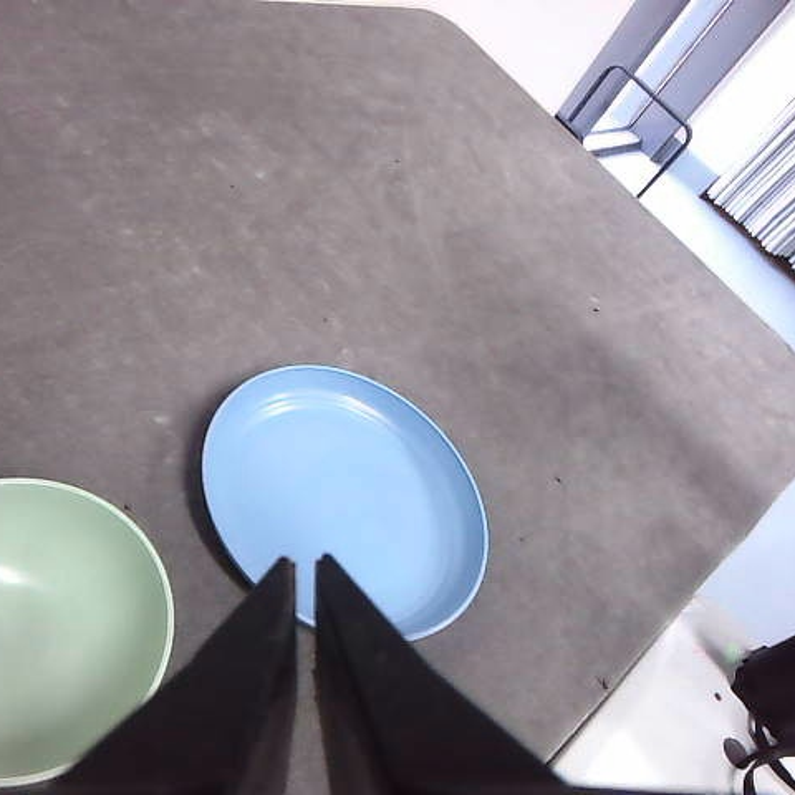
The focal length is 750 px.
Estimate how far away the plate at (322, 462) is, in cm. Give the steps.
Actual size: about 19.7 cm
Opposite edges: (221, 406), (471, 600)
Apparent size = sqrt((471 - 221)^2 + (600 - 406)^2) = 316 px
Depth = focal length * actual size / apparent size = 750 * 19.7 / 316 = 46.8 cm
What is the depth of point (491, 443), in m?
0.595
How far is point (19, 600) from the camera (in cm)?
38.2
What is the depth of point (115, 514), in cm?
38.0
